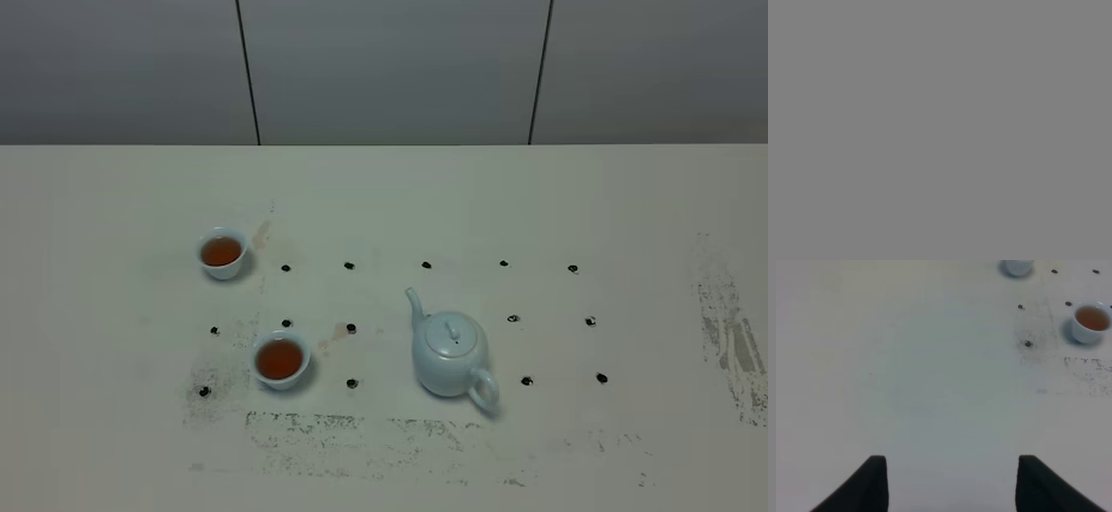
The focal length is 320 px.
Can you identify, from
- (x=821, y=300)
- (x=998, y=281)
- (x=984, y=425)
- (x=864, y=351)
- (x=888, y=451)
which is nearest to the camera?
(x=888, y=451)

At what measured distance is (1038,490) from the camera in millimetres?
98

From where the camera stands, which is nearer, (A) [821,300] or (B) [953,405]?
(B) [953,405]

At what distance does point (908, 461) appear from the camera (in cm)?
35.2

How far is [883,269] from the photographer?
53.1 centimetres

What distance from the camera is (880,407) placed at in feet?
1.276

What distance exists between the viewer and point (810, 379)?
40.6 cm

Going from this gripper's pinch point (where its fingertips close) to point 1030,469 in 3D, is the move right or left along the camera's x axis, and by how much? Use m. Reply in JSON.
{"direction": "right", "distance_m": 0.025}

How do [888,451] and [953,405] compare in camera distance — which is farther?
[953,405]

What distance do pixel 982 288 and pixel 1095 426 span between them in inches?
10.70

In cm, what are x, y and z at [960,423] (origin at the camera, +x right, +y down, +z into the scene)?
(1.6, 4.3, 38.1)

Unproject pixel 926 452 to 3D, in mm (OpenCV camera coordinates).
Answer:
(-23, 72, 360)

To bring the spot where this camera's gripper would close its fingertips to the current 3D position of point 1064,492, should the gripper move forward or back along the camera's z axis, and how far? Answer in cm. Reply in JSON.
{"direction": "back", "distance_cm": 3.2}

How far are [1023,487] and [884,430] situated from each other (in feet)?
0.945

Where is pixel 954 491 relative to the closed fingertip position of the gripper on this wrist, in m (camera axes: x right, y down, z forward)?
(0.005, 0.079, 0.214)

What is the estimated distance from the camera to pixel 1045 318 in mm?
485

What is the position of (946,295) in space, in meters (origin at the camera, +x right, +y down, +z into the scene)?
(0.000, -0.145, 0.502)

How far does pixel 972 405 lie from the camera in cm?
39.6

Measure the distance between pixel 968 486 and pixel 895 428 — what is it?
0.106m

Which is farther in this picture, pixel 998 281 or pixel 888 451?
pixel 998 281

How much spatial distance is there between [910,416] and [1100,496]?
0.741 ft

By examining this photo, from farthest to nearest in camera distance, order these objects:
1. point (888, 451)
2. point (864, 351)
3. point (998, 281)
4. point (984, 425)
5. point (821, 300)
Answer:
point (998, 281)
point (821, 300)
point (864, 351)
point (984, 425)
point (888, 451)

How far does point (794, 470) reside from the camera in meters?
0.342

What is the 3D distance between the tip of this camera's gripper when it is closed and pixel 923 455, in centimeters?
24.0

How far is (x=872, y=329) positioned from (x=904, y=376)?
97mm

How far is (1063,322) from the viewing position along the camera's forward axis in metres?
0.482

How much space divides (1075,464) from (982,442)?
10.6 centimetres
